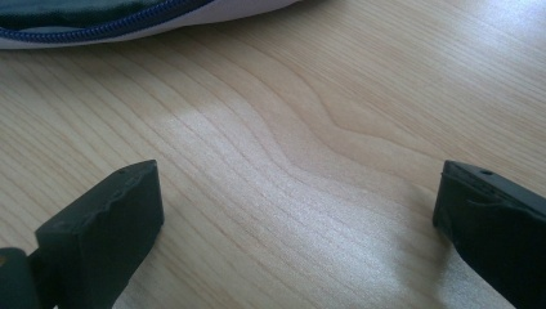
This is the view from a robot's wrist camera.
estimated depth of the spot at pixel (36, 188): 10 centimetres
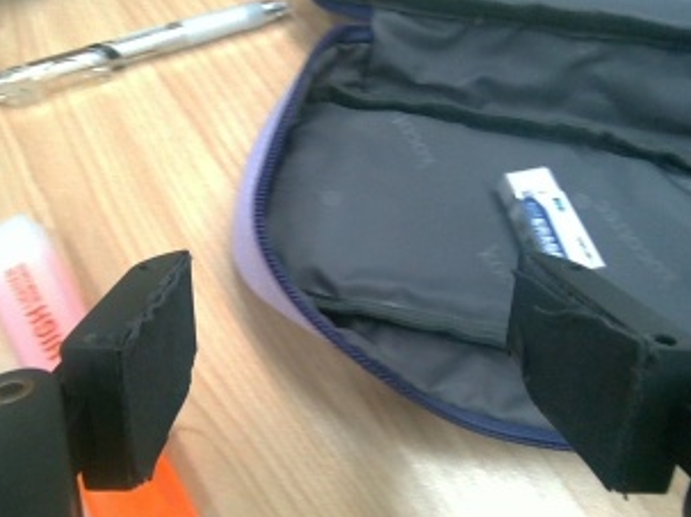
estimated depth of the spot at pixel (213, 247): 18 centimetres
